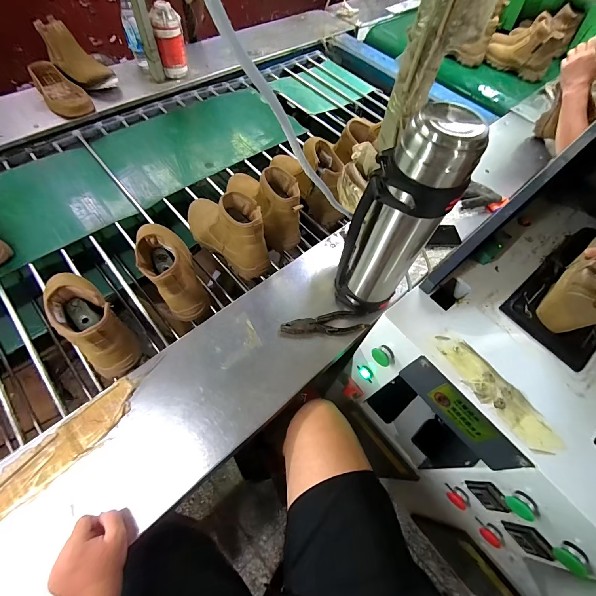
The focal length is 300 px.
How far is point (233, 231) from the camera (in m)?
0.656
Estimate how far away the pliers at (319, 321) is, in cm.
64.1
